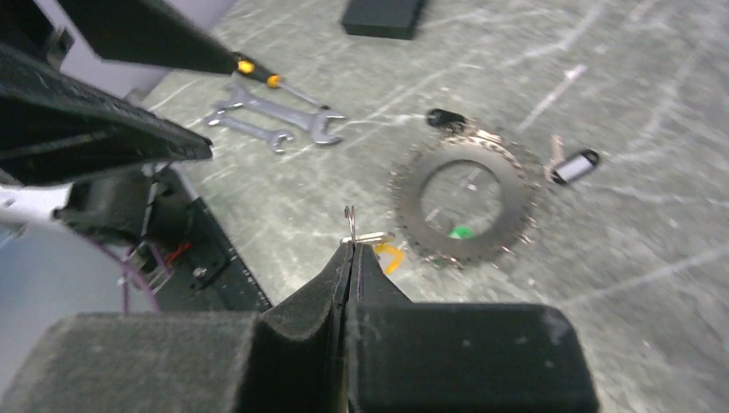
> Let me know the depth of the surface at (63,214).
361 millimeters
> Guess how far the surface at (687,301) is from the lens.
307 millimeters
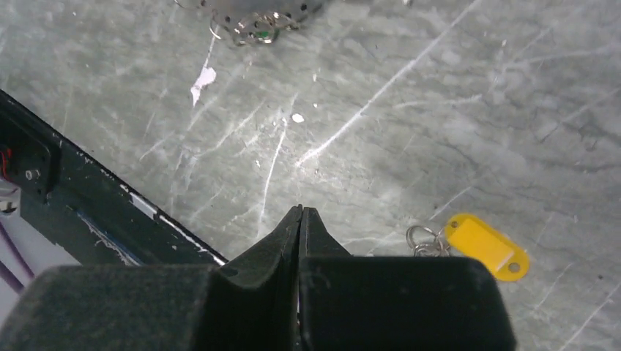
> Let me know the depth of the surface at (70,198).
326 millimeters
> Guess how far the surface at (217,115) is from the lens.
239 millimeters
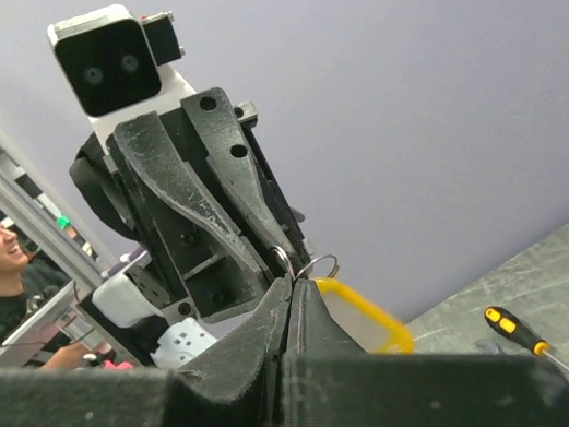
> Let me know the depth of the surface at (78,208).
732 millimeters
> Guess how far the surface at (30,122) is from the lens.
693 millimeters
